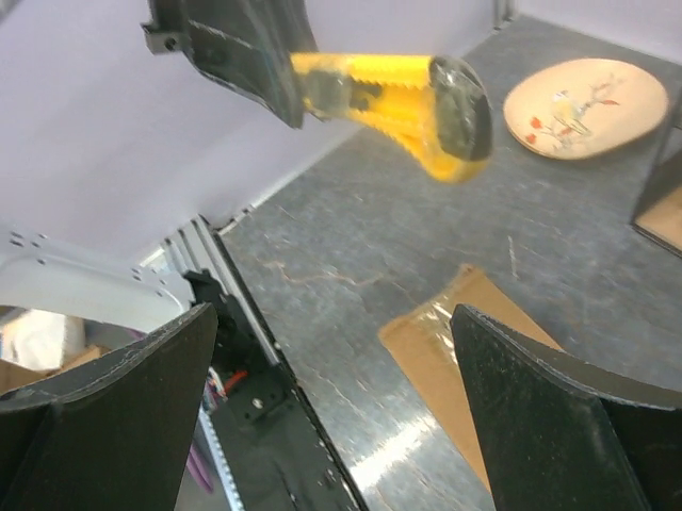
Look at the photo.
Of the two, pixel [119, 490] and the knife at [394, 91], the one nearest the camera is pixel [119, 490].
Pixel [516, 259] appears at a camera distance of 0.52 meters.
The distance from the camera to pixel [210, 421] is 0.54 meters.
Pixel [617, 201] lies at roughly 0.52 meters from the camera.
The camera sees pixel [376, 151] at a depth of 0.72 meters.
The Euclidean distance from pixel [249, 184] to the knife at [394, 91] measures 0.70 meters.
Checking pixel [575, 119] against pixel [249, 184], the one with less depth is pixel [575, 119].
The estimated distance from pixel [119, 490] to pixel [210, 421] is 0.50 meters.
